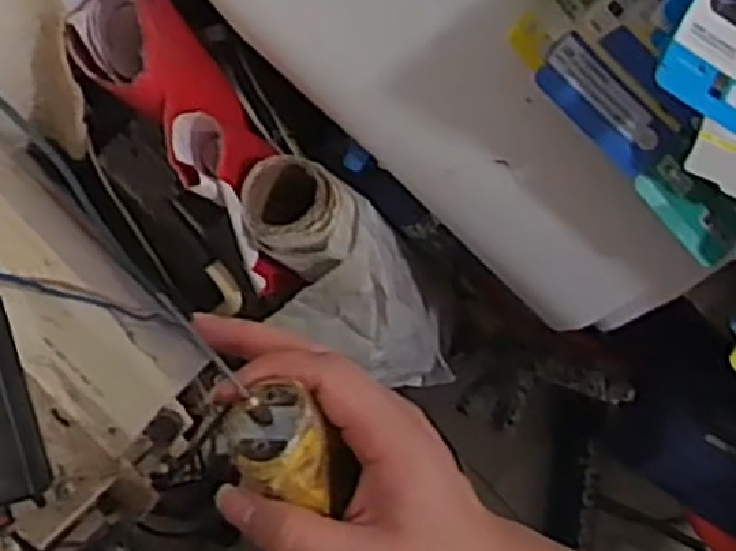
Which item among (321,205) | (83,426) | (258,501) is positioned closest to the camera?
(258,501)

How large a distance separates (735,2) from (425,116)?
0.318 m

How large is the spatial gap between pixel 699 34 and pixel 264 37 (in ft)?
1.387

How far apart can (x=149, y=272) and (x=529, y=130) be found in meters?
0.518

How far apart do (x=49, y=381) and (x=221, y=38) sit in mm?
679

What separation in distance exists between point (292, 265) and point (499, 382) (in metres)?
0.459

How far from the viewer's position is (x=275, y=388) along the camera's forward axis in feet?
1.233

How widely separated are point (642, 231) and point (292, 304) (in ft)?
1.281

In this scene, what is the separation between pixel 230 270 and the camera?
1.060 meters

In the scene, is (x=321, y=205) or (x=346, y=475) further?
(x=321, y=205)

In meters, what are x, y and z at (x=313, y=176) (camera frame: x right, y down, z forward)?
(-0.055, -0.099, 0.950)

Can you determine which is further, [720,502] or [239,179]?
[720,502]

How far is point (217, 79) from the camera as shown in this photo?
1029mm

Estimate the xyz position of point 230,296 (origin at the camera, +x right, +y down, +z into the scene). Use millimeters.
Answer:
(-155, 24, 1065)

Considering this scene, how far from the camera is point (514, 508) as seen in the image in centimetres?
157.2

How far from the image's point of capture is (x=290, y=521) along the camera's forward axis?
36.9 cm

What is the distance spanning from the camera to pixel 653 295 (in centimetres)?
93.9

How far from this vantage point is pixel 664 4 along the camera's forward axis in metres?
0.715

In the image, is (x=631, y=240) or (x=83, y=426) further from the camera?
(x=631, y=240)

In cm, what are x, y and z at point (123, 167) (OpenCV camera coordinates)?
(-28.6, -12.7, 110.6)

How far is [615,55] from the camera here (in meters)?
0.803

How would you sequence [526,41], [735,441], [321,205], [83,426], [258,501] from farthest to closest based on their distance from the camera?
[735,441], [321,205], [526,41], [83,426], [258,501]

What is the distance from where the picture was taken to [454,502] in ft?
1.285
